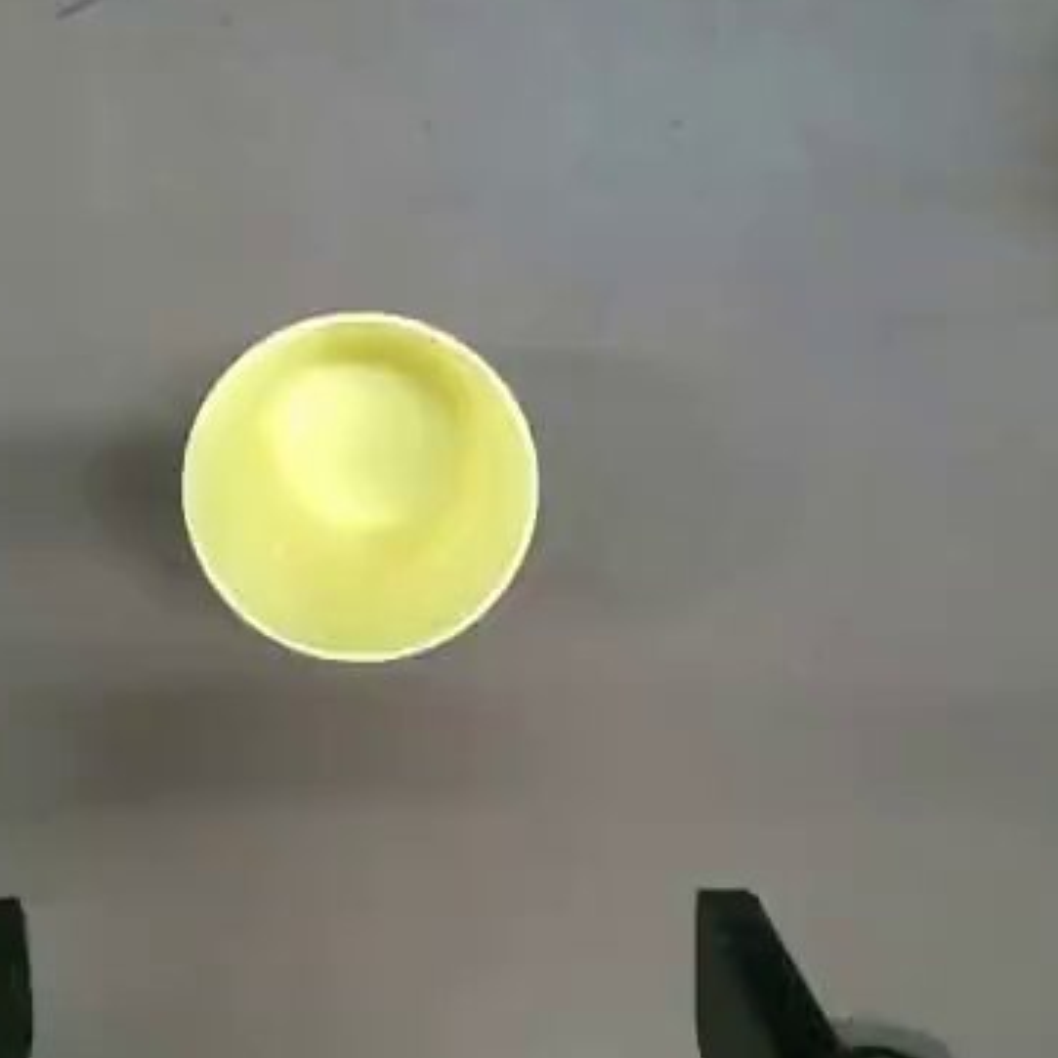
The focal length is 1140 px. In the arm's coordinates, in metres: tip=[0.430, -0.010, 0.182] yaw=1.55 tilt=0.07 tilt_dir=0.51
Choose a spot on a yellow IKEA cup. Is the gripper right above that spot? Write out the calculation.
Yellow IKEA cup: pixel (364, 493)
Where the gripper would land: (381, 672)
Offset right in the image ≈ -0.006 m
Offset up in the image ≈ 0.028 m
Image right, in the arm's axes = (cos(yaw), sin(yaw)) = (cos(1.55), sin(1.55)) = (0.021, 1.000)
Image up, in the arm's axes = (-sin(yaw), cos(yaw)) = (-1.000, 0.021)
Move = offset right · image right + offset up · image up = -0.006 · (0.021, 1.000) + 0.028 · (-1.000, 0.021) = (-0.028, -0.005) m
Target = tip + move = (0.430, -0.010) + (-0.028, -0.005) = (0.402, -0.015) m
Distance to move = √((-0.028)² + (-0.005)²) = 0.028 m
Lined up (within 0.02 m)? 0.028 ≥ 0.02, so no
